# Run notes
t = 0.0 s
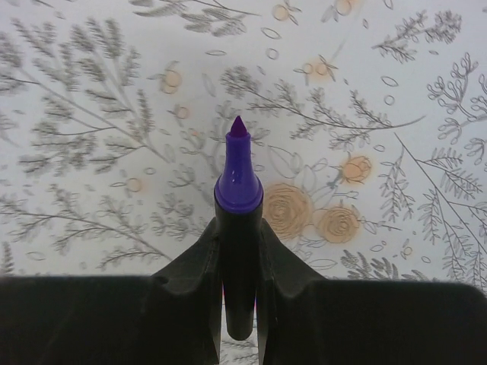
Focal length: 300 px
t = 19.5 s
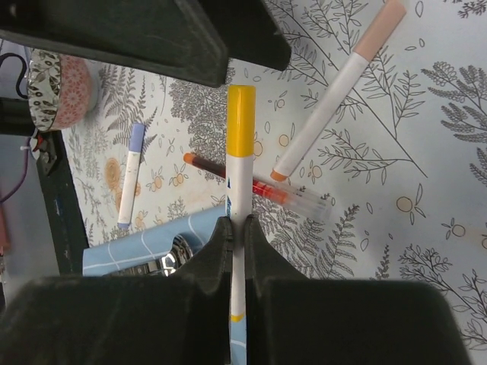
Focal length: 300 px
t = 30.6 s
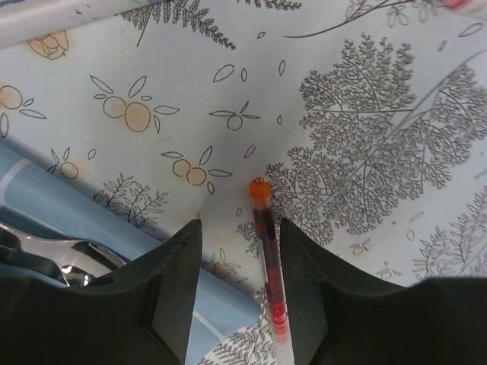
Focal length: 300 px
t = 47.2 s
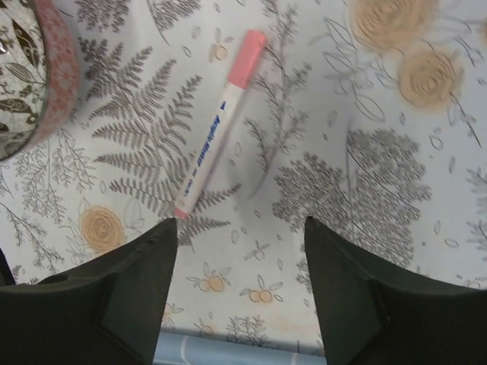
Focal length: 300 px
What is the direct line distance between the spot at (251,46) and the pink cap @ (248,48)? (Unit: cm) 0.2 cm
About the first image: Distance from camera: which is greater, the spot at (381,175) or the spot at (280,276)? The spot at (381,175)
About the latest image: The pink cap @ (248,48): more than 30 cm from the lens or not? No
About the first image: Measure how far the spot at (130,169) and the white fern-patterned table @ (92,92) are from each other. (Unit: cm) 5.0 cm
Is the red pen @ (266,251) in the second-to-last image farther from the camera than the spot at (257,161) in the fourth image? No
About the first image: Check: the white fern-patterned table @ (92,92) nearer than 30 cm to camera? Yes
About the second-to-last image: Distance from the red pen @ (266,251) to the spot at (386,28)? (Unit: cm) 11.3 cm
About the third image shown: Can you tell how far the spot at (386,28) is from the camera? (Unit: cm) 11.5 cm
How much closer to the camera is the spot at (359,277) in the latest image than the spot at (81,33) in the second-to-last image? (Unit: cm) 3.4 cm
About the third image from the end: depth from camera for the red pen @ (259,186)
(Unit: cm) 21.7 cm
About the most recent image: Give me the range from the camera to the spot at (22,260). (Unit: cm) 26.2 cm
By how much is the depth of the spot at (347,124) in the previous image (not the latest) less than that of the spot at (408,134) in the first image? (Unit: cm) 6.1 cm
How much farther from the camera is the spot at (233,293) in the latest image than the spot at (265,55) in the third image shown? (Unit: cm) 9.8 cm
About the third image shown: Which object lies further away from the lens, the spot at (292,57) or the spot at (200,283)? The spot at (200,283)
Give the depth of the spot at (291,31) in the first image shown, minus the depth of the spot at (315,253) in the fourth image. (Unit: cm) 4.9 cm
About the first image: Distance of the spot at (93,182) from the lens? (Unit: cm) 18.6 cm
